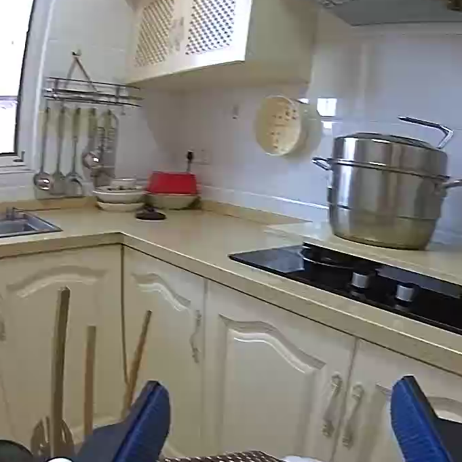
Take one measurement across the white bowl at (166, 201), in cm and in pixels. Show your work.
Physical span ≈ 15.7 cm
Edges: (150, 201), (194, 202)
Apparent span = √((194 − 150)² + (202 − 201)²) = 44 px
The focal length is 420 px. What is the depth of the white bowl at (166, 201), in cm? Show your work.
Depth = focal length × physical span / apparent span = 420 × 15.7 / 44 = 149.9 cm
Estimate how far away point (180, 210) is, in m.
1.432
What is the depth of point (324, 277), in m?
0.768
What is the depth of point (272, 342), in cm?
72.5
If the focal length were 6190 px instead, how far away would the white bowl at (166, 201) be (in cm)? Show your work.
Depth = focal length × physical span / apparent span = 6190 × 15.7 / 44 = 2208.7 cm
